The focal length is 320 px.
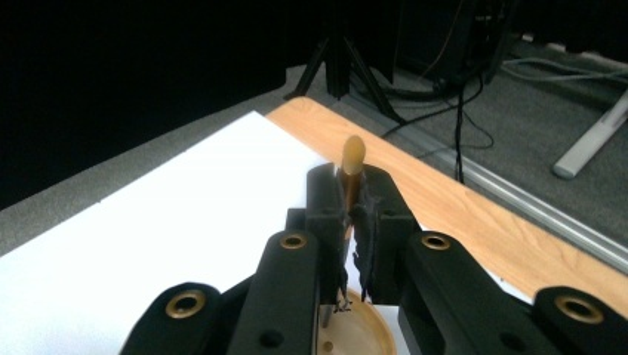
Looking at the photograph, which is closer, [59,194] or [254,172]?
[254,172]

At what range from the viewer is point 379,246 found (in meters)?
0.078

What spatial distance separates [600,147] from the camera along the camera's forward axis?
1170mm

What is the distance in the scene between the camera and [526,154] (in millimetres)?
1223

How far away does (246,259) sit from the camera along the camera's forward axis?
1.101ft

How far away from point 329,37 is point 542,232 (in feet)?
3.840

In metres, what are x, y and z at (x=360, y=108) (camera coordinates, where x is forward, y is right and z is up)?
(1.471, 0.219, 0.319)

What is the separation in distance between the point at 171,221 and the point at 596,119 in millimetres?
1653

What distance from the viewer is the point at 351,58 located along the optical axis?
1338 millimetres

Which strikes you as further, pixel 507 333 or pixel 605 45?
pixel 605 45

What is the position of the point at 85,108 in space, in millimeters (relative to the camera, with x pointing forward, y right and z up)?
(1002, -715, 219)

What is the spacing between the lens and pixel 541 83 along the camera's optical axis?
1.493 m

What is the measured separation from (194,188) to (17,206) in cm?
132.9

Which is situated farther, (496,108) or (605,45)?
(605,45)

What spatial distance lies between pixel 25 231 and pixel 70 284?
3.849 feet

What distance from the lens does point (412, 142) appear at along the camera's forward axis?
1326mm

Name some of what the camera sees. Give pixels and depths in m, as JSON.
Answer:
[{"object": "thin stick", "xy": [353, 157], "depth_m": 0.094}]

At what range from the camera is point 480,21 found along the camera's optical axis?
1316 millimetres
